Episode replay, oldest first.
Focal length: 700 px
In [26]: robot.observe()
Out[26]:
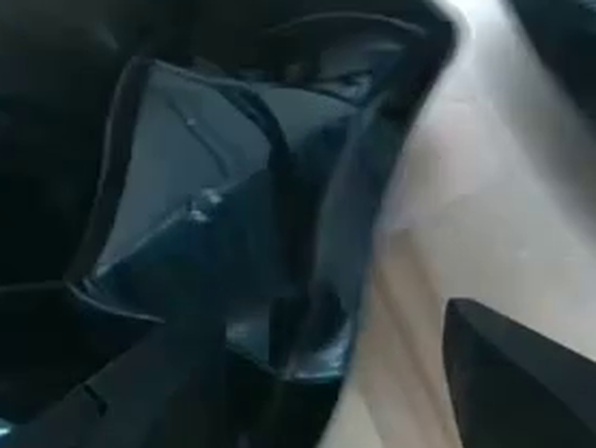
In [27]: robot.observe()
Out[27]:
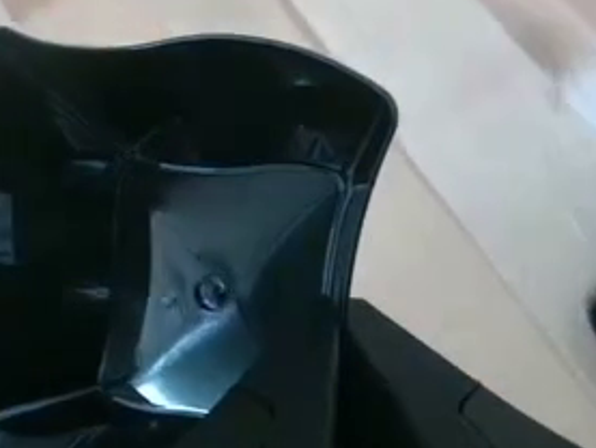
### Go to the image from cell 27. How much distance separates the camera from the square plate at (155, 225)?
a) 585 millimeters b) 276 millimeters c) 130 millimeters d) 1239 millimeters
c

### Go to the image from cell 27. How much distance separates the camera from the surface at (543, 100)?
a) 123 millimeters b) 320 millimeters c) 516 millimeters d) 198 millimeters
d

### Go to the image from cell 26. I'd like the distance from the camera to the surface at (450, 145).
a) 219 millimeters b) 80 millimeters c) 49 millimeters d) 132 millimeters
d

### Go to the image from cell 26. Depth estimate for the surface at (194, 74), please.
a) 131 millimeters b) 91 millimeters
a

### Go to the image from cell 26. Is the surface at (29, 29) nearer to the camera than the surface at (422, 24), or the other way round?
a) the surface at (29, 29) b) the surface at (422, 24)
b

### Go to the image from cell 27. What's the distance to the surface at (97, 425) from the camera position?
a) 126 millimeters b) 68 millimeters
a

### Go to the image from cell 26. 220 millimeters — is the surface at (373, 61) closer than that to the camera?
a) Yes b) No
a

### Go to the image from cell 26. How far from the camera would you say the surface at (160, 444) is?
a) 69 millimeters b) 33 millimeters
a

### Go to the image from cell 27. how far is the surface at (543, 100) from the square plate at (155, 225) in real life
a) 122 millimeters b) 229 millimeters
a

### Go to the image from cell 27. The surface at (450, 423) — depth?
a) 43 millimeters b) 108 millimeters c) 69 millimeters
c

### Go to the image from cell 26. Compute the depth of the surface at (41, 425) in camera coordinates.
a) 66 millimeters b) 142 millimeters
a

